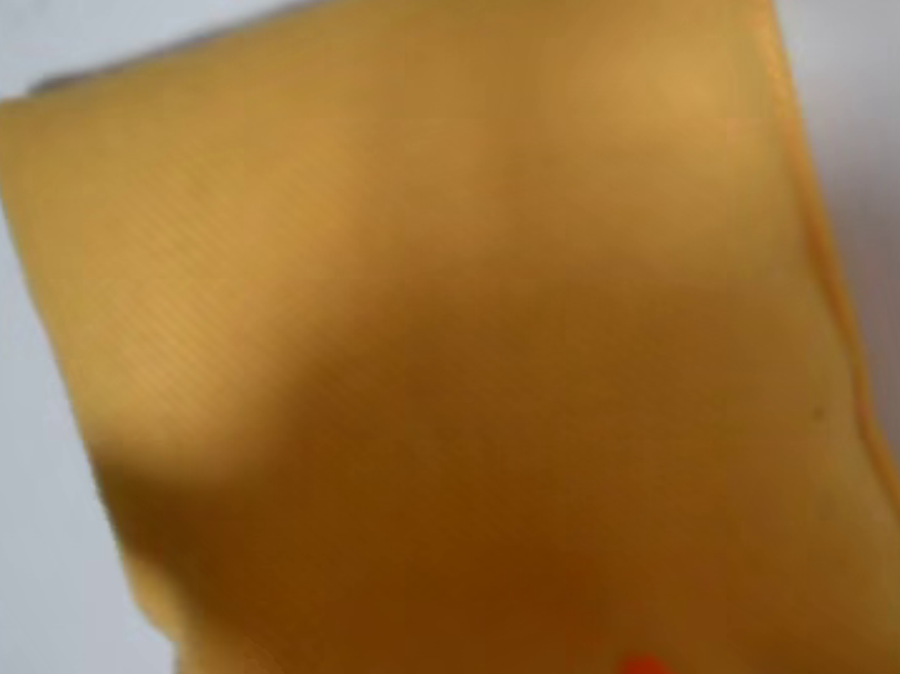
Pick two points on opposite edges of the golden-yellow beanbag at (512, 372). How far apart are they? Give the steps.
Actual size ≈ 10.6 cm
Opposite edges: (104, 493), (837, 276)
Size in pixels = √((837 − 104)² + (493 − 276)²) = 764 px
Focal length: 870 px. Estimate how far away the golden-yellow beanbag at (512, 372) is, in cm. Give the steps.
Distance from the camera = focal length × actual size / size in pixels = 870 × 10.6 / 764 = 12.1 cm
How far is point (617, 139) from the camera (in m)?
0.11
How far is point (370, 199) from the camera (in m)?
0.12
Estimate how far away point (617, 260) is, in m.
0.11
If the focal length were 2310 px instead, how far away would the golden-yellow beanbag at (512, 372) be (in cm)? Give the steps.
Distance from the camera = focal length × actual size / size in pixels = 2310 × 10.6 / 764 = 32.0 cm
